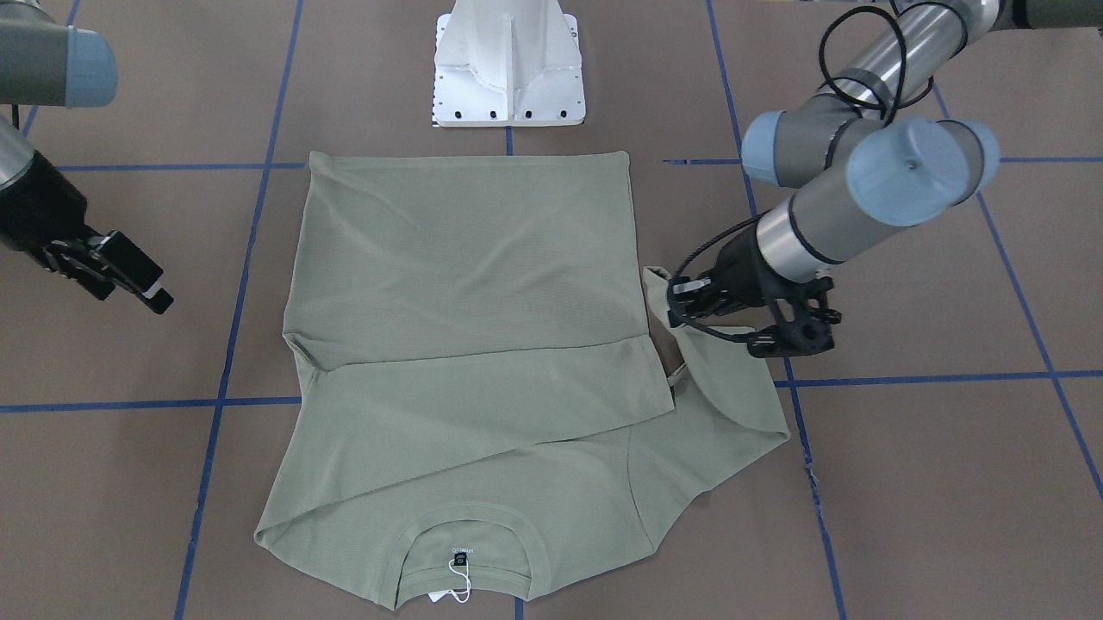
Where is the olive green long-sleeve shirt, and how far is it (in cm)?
(488, 412), 81.5 cm
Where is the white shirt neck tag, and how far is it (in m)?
(458, 565), 0.735 m
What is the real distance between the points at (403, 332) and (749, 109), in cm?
72.7
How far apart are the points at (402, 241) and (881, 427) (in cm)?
75.4
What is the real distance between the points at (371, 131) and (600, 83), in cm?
41.4
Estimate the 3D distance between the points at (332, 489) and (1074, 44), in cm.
159.3
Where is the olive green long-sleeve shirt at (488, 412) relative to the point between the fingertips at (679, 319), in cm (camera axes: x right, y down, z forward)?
-24.1, 12.8, 9.9
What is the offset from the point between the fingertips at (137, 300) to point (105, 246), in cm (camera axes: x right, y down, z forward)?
4.3, -4.5, -10.2
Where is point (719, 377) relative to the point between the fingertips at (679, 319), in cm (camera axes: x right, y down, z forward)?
8.4, 8.4, 12.8
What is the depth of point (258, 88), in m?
1.045
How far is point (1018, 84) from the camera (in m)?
1.132
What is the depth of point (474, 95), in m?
1.035
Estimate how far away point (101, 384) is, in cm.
81.4
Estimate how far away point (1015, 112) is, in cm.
110.9
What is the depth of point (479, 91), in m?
1.039
